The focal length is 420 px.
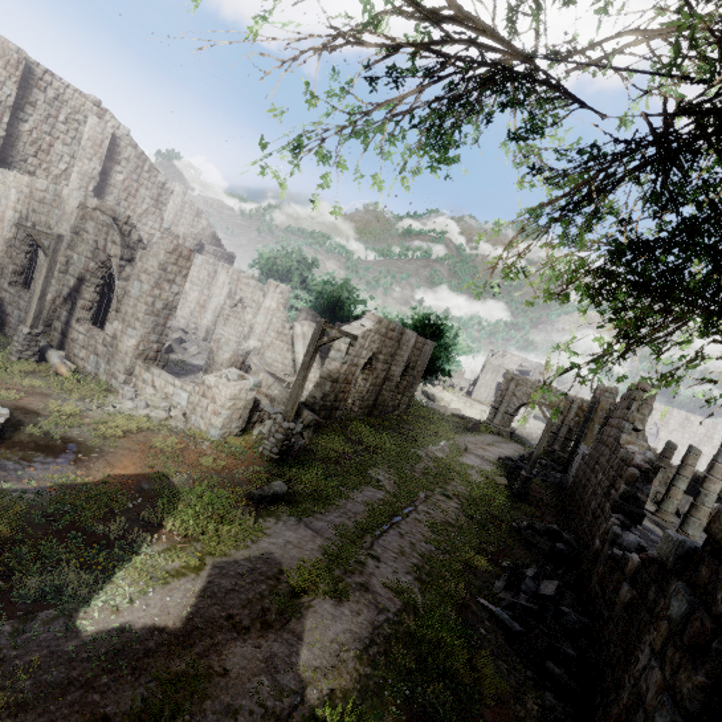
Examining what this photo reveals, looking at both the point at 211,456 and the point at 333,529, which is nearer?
the point at 333,529

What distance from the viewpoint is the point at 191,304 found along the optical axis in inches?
1306

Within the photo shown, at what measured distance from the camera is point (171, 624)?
586cm

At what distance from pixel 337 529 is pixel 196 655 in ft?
16.7

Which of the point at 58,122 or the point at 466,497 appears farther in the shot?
the point at 58,122

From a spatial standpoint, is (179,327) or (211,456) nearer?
(211,456)

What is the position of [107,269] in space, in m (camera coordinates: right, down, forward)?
(-10.17, -3.64, 16.64)

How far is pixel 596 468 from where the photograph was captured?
58.4ft

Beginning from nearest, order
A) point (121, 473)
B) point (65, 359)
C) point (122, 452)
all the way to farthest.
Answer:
point (121, 473), point (122, 452), point (65, 359)

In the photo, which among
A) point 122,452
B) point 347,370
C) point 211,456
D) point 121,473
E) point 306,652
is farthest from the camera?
point 347,370

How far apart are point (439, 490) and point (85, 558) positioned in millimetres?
12753

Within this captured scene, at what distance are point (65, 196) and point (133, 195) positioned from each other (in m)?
13.1

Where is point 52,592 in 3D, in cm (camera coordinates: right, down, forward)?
(-433, 325, 561)

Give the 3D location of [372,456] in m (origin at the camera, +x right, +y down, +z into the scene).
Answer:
(0.45, 3.98, 17.46)

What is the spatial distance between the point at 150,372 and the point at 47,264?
17.3 feet

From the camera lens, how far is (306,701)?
548 cm

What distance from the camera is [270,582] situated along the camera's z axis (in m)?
7.50

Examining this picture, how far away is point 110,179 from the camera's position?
88.8 feet

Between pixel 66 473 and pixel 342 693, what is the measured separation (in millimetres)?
6790

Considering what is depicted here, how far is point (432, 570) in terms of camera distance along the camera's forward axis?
33.6 feet

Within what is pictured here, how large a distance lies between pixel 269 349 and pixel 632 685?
27.2 m

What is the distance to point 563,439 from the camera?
39.3m

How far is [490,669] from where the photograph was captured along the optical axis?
7.71 metres
